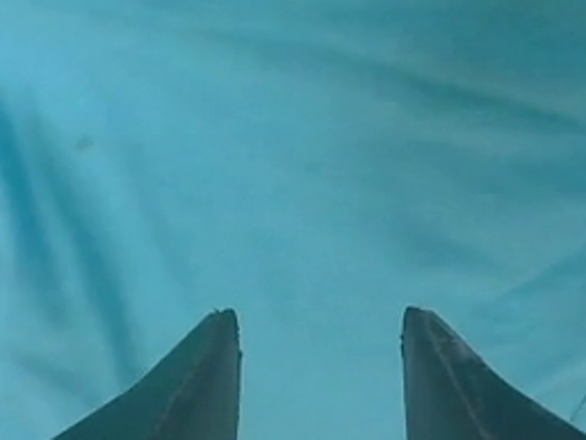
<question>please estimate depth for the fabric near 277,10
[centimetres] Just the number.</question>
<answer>21.3</answer>
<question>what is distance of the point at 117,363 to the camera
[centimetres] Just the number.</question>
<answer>27.7</answer>
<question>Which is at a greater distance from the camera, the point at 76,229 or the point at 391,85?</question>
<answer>point at 76,229</answer>
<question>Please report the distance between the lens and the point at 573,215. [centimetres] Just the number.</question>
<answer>20.9</answer>
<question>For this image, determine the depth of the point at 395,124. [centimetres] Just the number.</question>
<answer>21.3</answer>
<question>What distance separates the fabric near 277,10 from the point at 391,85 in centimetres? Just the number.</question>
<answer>3.3</answer>
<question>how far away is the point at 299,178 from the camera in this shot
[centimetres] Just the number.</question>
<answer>22.9</answer>
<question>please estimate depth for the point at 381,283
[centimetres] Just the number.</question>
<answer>23.5</answer>
